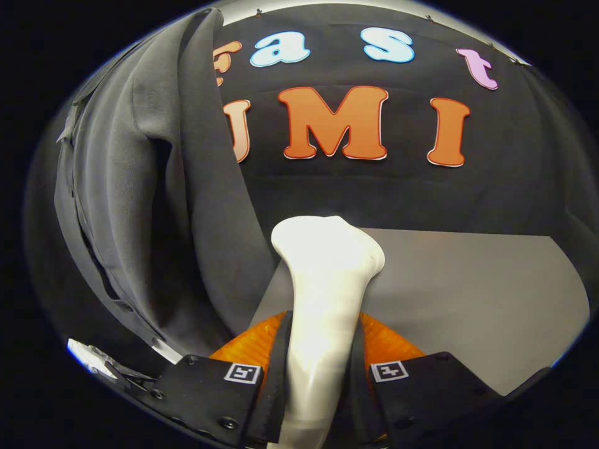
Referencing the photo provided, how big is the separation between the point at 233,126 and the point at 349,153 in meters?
0.501

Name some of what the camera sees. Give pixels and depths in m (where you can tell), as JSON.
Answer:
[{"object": "small white scrap", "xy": [85, 355]}, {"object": "white steamer", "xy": [326, 280]}, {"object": "flat grey tabletop", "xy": [475, 293], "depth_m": 0.149}, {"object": "dark grey garment", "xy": [163, 187]}]

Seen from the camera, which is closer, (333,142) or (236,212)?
(236,212)

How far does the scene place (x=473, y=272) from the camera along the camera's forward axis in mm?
177

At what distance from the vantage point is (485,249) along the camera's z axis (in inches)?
8.21

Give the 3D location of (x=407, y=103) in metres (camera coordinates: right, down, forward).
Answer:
(0.374, -0.518, 0.540)

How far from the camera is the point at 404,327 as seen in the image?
0.138 metres

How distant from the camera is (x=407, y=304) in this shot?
16.0 cm

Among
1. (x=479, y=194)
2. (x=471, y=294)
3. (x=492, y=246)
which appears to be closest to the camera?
(x=471, y=294)

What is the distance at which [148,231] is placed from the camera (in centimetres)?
9.9

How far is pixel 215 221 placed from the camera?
5.45 inches

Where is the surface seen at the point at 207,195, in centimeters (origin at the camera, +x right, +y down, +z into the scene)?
(-6.2, -2.3, 12.7)

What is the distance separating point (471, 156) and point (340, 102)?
0.577 meters

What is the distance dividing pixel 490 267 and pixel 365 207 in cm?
67.8

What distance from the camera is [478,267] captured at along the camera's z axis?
0.181 metres

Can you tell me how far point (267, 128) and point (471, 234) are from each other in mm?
773

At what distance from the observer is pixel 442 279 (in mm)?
181

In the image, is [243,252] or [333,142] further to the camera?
[333,142]
